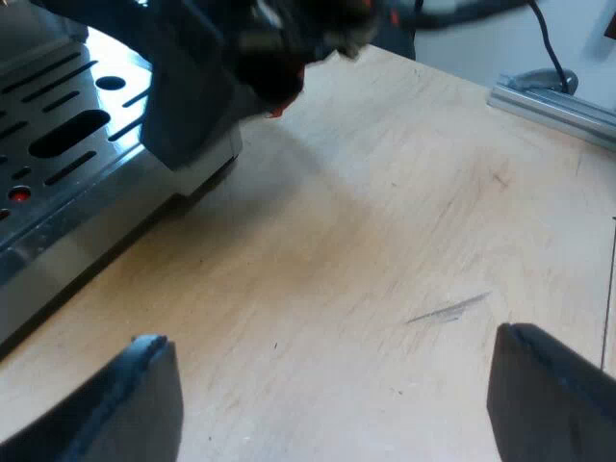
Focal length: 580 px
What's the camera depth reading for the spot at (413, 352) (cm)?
~33.7 cm
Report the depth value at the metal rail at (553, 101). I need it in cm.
~55.8 cm
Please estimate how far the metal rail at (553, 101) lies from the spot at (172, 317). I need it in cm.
~42.3 cm
